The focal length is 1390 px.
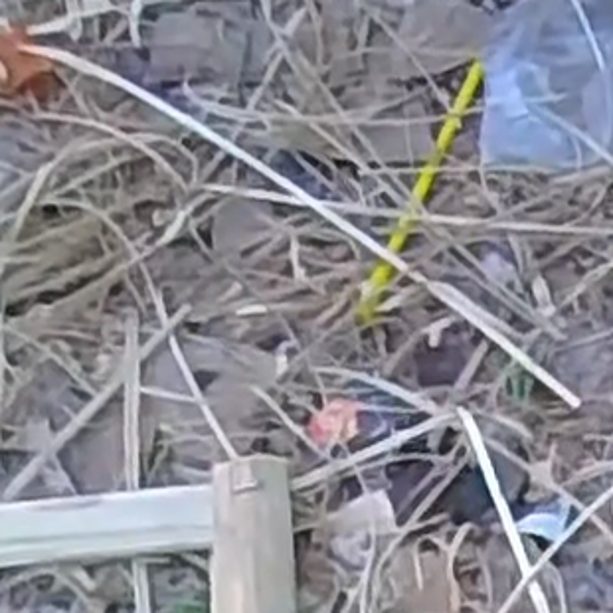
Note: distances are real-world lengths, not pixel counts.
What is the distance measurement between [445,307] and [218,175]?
13.6 centimetres

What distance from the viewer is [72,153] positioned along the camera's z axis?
0.676m

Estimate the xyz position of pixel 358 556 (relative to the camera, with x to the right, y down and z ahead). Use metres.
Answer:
(0.019, 0.092, 0.511)

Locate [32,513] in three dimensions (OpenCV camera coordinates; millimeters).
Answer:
(-98, 75, 518)

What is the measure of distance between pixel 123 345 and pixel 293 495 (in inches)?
4.24

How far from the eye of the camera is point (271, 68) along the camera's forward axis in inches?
28.50

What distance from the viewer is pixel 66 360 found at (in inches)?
22.97

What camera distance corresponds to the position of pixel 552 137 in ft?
2.179

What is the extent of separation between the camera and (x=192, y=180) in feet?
2.191

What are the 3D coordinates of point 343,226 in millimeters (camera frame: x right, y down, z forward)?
(17, -36, 634)

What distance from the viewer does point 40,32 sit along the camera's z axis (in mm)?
745

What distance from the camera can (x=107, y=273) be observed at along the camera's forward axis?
0.626 m

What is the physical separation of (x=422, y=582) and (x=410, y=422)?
7.0 cm

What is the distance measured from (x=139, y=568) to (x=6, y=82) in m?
0.304

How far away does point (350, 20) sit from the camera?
2.495ft

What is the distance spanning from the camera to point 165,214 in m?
0.657
